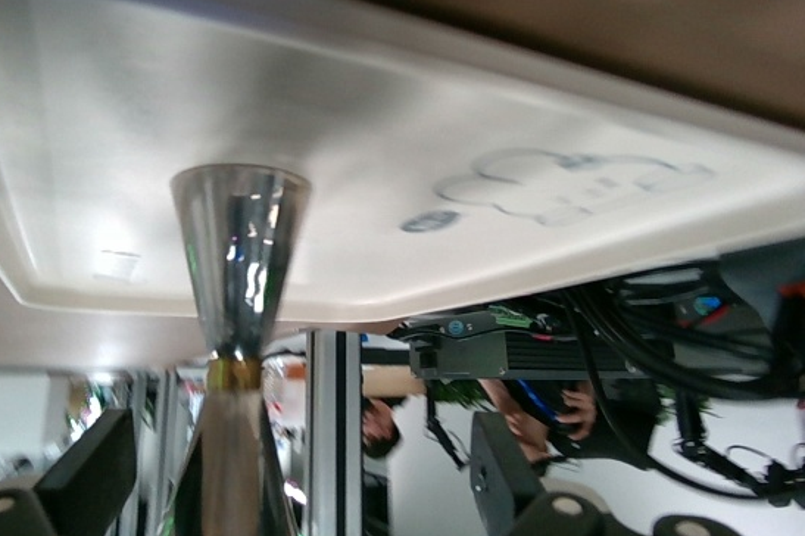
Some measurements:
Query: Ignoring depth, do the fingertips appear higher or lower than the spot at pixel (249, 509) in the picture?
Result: In the picture, the fingertips appear higher than the spot at pixel (249, 509).
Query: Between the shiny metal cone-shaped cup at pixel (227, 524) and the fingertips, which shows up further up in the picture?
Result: In the picture, the fingertips appear further up.
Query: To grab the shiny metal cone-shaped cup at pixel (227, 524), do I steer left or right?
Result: Left, judging by the image.
